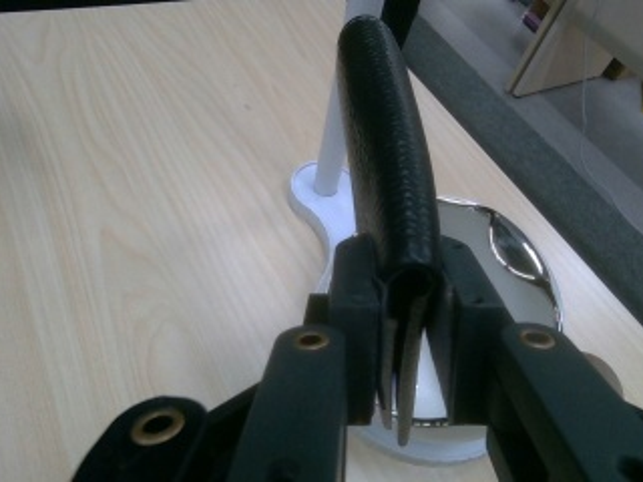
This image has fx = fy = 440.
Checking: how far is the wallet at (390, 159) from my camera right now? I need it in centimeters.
9.0 centimeters
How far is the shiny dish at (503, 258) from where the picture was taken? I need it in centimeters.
21.6 centimeters
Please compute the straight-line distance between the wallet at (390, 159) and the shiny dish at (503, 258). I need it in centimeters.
15.1 centimeters
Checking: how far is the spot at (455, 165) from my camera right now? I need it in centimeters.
42.4 centimeters
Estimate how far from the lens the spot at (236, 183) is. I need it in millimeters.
368 millimeters
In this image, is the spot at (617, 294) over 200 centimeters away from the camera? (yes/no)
no
